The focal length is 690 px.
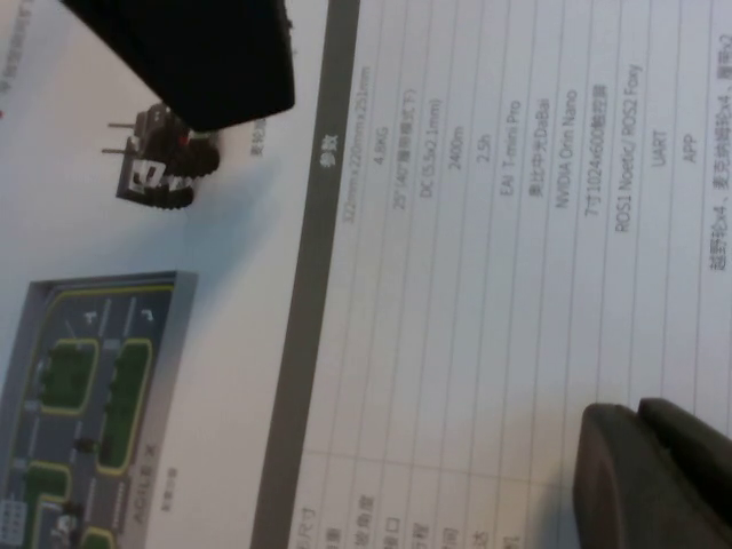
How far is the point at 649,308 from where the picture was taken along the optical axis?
0.423ft

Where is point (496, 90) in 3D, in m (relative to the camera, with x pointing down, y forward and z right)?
(-0.040, 0.144, 0.028)

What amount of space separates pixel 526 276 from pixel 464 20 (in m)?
0.058

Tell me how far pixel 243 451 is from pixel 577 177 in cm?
8.8

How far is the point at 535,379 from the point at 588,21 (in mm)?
74

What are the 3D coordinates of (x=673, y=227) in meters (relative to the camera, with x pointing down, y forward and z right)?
(-0.011, 0.131, 0.059)

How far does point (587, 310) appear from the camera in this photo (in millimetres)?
131

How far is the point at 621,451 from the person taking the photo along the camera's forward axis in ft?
0.307

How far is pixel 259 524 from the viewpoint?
14.3cm

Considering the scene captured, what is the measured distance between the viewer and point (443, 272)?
0.461 ft

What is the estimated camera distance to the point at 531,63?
0.143 metres

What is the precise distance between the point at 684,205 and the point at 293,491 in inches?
3.74

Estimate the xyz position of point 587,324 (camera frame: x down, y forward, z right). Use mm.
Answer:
(8, 131, 43)

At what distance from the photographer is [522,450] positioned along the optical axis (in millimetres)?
130

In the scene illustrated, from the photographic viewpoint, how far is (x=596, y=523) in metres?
0.102

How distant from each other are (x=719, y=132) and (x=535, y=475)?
0.074 m

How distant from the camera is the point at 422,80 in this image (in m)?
0.150
